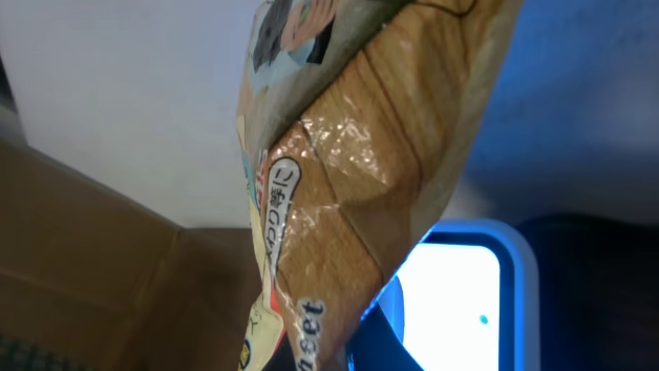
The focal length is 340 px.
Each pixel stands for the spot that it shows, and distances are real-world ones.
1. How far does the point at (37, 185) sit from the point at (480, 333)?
About 85 cm
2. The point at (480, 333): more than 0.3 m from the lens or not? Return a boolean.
False
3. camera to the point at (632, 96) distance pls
About 13 cm
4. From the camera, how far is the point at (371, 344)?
About 6 cm
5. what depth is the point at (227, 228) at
About 63 cm
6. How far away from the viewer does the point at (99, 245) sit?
About 74 cm
